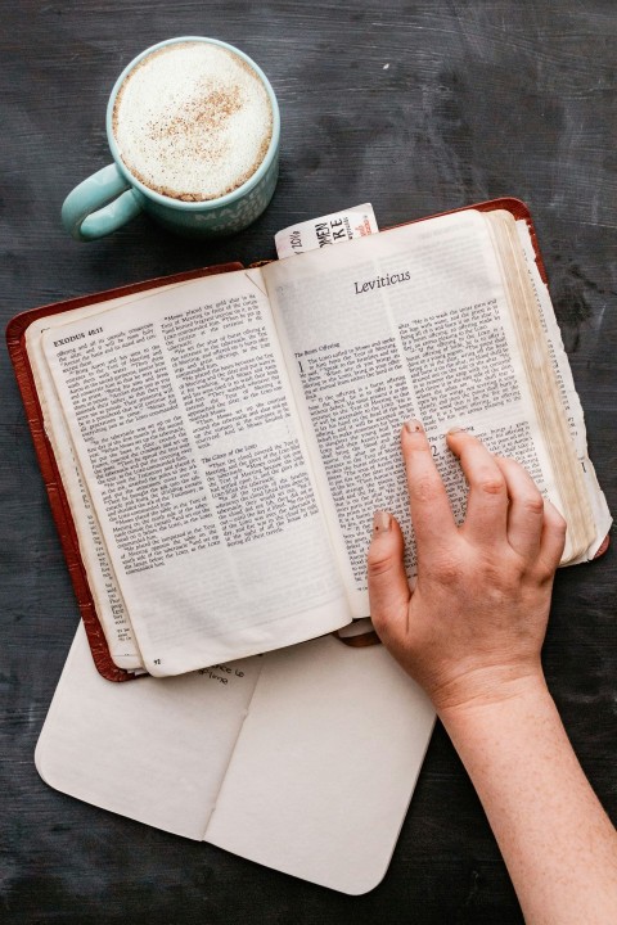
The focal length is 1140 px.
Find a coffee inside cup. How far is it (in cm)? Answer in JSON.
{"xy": [193, 121], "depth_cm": 57.0}
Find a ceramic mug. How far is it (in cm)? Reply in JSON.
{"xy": [167, 211], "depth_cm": 58.7}
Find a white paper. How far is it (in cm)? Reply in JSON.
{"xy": [252, 756], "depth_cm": 66.6}
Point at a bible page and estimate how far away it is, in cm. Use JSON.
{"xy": [197, 472], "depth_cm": 64.6}
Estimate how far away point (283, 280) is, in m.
0.635
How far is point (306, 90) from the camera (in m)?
0.658
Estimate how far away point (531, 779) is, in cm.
60.8
